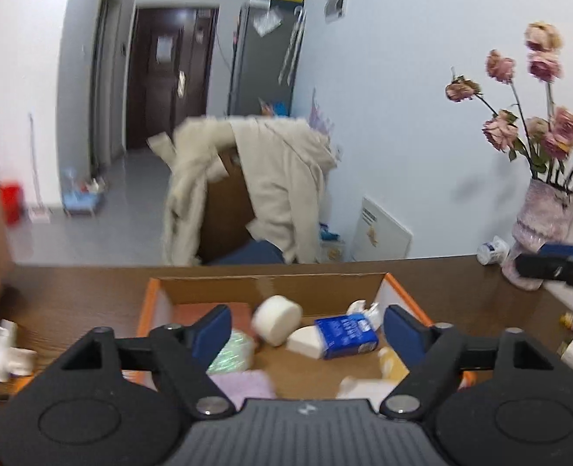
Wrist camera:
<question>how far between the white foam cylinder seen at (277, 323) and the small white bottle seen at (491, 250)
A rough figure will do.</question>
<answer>57 cm</answer>
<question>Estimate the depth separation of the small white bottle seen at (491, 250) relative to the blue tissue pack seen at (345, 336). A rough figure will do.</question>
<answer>The small white bottle seen at (491, 250) sits 26 cm further back.</answer>
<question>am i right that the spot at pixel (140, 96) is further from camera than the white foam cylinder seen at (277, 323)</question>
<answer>Yes</answer>
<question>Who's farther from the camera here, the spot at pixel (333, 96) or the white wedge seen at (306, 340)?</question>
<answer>The spot at pixel (333, 96) lies farther out.</answer>
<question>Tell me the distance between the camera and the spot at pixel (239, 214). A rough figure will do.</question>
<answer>Approximately 106 cm.</answer>
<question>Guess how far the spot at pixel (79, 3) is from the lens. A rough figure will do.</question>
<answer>Maybe 174 cm.</answer>
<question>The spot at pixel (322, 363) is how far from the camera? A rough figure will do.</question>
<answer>Somewhere near 38 cm.</answer>
